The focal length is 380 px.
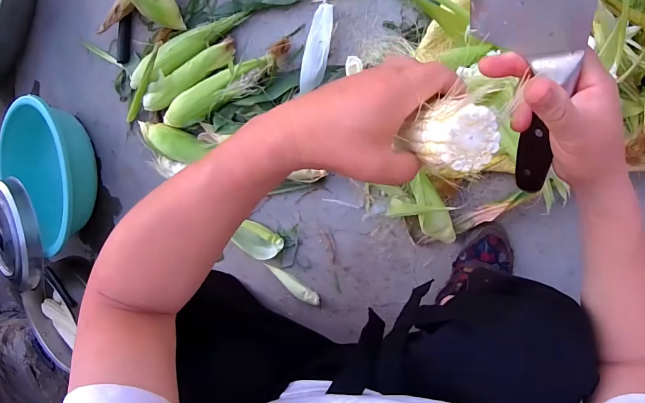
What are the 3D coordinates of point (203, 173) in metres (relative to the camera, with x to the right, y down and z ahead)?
(-0.081, -0.018, 0.251)

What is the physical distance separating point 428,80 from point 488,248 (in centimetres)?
41.7

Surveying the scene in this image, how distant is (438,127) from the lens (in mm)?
223

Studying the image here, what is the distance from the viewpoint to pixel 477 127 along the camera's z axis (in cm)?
20.9

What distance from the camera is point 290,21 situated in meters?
0.61

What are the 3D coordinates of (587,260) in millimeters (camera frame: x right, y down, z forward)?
(217, 54, 261)

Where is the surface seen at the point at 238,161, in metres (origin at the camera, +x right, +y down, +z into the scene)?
(-0.055, -0.025, 0.243)

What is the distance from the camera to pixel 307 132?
0.24 m

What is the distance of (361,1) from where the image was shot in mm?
570

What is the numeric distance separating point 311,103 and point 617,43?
1.284 feet

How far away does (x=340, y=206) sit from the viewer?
2.149 feet

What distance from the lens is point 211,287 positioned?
0.53 m

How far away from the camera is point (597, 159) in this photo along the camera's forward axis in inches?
7.86

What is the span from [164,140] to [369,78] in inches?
21.36

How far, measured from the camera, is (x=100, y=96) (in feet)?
2.53
